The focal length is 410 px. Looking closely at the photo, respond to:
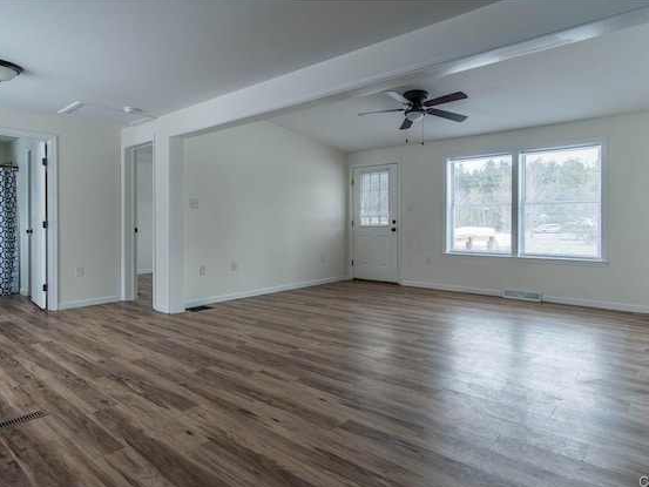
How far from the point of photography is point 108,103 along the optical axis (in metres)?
4.35

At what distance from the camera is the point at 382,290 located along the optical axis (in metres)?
6.62

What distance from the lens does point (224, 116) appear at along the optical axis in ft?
13.4

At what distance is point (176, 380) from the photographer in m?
2.74

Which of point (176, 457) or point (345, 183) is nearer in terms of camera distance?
point (176, 457)

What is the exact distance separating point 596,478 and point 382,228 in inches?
228

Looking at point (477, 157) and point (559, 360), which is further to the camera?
point (477, 157)

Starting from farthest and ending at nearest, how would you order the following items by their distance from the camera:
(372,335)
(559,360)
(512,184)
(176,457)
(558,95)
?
1. (512,184)
2. (558,95)
3. (372,335)
4. (559,360)
5. (176,457)

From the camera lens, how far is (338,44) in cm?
296

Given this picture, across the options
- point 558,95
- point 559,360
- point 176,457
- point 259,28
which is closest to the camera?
point 176,457

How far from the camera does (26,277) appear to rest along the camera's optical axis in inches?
233

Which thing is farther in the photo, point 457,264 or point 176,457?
point 457,264

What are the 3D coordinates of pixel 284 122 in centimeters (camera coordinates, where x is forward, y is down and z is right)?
(627, -187, -62)

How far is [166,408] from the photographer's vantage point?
2.31m

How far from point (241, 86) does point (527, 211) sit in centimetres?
433

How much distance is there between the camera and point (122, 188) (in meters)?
5.44

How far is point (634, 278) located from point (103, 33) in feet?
19.9

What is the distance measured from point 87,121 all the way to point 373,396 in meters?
4.92

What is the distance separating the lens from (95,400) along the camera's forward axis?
239cm

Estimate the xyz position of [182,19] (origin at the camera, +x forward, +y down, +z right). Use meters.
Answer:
(2.58, -1.44, -0.91)

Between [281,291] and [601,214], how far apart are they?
4.49m

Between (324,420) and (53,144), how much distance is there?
15.6ft

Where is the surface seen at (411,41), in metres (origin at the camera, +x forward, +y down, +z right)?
(2.79, -1.37, 0.59)
